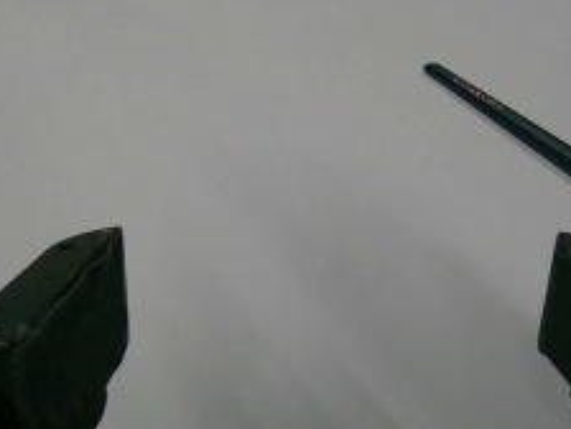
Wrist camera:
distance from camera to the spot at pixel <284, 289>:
16.4 centimeters
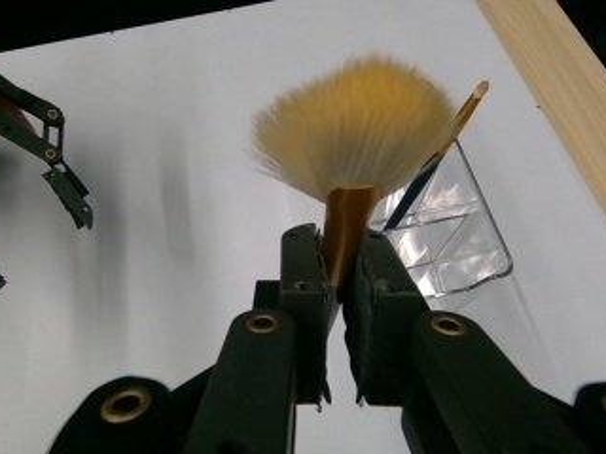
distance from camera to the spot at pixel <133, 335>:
29.6 centimeters
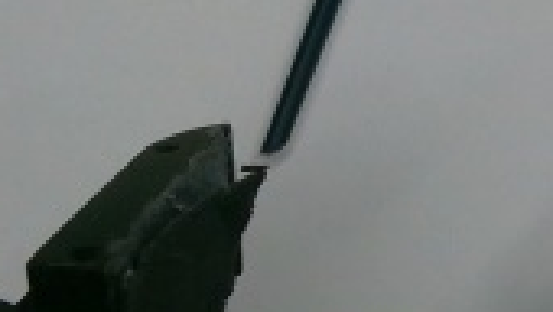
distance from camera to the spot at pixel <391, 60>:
19.4 centimeters
